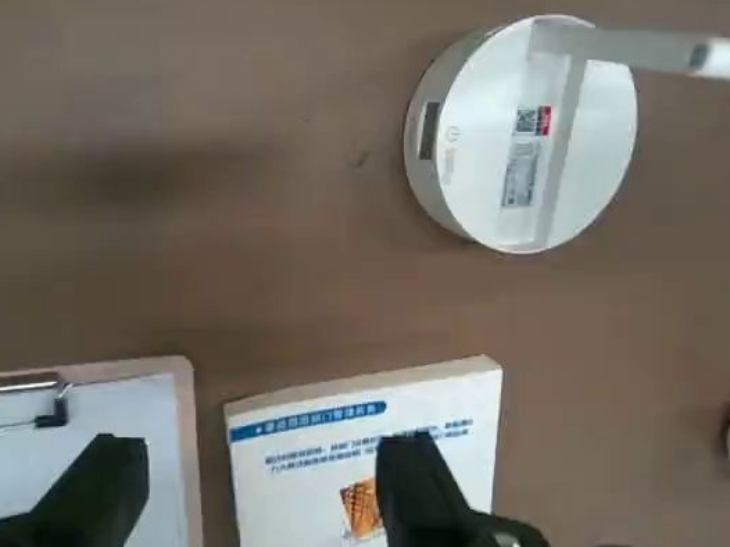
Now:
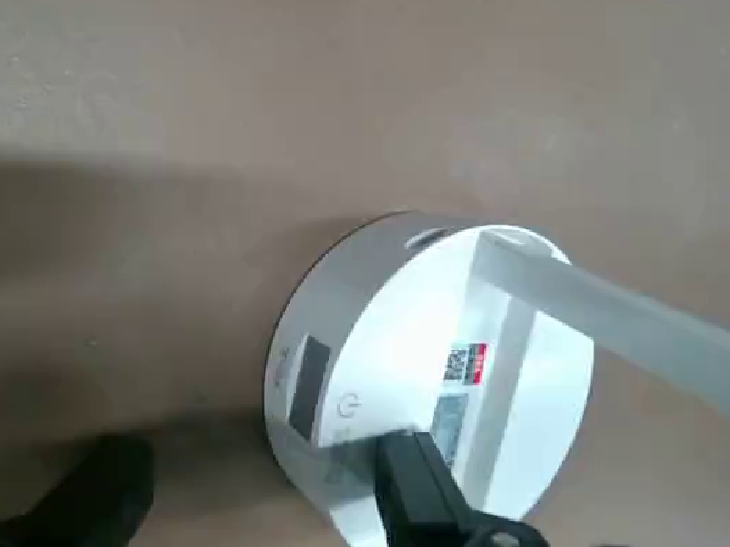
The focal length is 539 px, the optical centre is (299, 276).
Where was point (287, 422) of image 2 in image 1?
[418, 158]
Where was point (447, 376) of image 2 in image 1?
[521, 129]
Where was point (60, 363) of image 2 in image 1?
[289, 128]
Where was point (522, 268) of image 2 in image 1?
[558, 34]
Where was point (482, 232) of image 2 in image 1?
[534, 21]
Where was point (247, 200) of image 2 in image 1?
[384, 25]
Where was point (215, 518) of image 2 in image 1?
[378, 231]
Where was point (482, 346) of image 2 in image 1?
[547, 108]
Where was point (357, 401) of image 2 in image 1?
[457, 132]
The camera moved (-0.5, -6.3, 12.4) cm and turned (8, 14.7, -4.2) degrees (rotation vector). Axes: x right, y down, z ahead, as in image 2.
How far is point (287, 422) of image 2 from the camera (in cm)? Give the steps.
Same point in image 1: (418, 158)
Lens distortion: small
Without the rotation = (418, 158) rotated by (-8, -14.7, 4.2) degrees = (282, 241)
Shift in y = 241 - 422 = -181 px
Pixels from centre = 241 - 276 = -35 px
Depth = (focal length · move down - pixels from centre · move ahead) / shift = (539 · (-6.3) - (-35) · 12.4) / (-181) = (-3395.7 - (-434)) / (-181) = -2961.7 / (-181) = 16.4 cm
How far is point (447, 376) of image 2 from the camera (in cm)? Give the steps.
Same point in image 1: (521, 129)
Lens distortion: small
Without the rotation = (521, 129) rotated by (-8, -14.7, 4.2) degrees = (375, 225)
Shift in y = 225 - 376 = -151 px
Pixels from centre = 225 - 276 = -51 px
Depth = (focal length · move down - pixels from centre · move ahead) / shift = (539 · (-6.3) - (-51) · 12.4) / (-151) = (-3395.7 - (-632.4)) / (-151) = -2763.3 / (-151) = 18.3 cm
